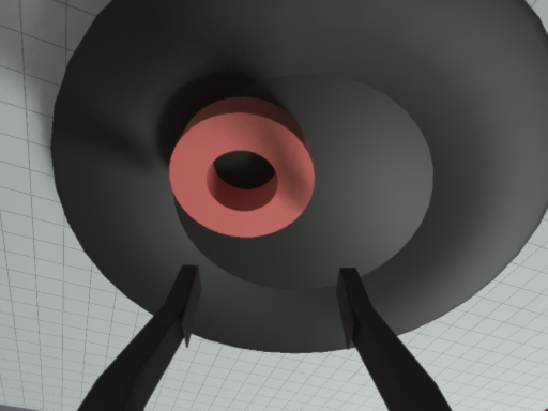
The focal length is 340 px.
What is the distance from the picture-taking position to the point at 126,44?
0.411ft

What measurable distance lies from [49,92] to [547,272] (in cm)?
30.0

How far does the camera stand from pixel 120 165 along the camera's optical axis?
160mm

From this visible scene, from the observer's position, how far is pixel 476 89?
138 millimetres

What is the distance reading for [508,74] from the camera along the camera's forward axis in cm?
13.2

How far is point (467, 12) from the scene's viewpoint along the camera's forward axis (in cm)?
11.9

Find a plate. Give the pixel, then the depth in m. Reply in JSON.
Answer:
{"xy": [376, 126], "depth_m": 0.157}

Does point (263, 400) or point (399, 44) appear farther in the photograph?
point (263, 400)

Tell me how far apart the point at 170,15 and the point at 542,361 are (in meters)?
0.362

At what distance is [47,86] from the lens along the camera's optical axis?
15.0 cm

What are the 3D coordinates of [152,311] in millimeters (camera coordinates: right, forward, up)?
(-77, 214, -67)

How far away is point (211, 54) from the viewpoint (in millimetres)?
133

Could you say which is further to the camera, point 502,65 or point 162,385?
point 162,385

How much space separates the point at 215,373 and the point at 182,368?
2.9 cm

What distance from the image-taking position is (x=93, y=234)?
0.178 m

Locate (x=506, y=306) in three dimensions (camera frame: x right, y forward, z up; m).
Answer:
(0.164, 0.239, -0.071)

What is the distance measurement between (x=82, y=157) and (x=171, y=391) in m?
0.250

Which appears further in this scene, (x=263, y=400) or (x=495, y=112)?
(x=263, y=400)
